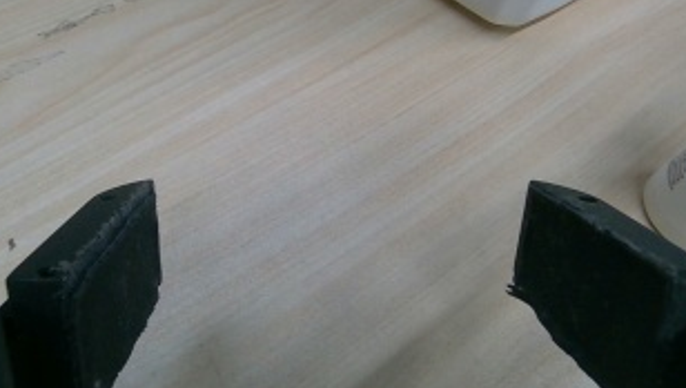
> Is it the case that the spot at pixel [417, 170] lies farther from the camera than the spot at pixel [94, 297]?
yes
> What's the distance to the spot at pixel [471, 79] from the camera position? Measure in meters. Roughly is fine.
0.17
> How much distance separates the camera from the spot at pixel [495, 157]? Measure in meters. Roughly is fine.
0.15
